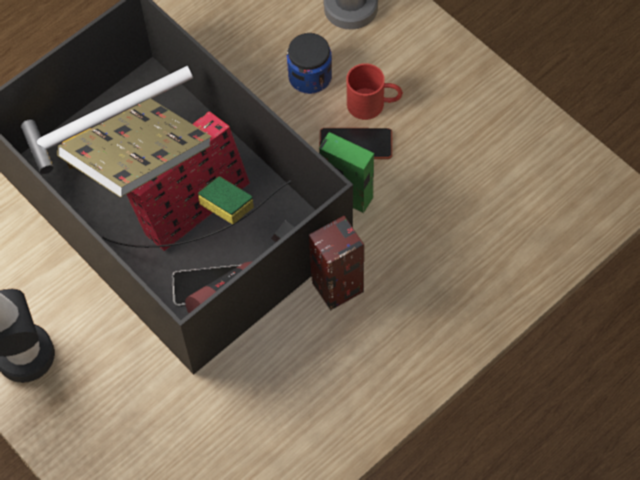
Need depth of the book at (134, 147) from the camera.
=> 259 cm
Say the depth of the hammer at (95, 118).
=> 270 cm
how far away is the spot at (484, 142) from the camera in this shot
=> 284 cm
How far into the scene is the box at (337, 262), counting from the camera?
=> 252 cm
Report the depth value at the spot at (595, 0).
=> 400 cm
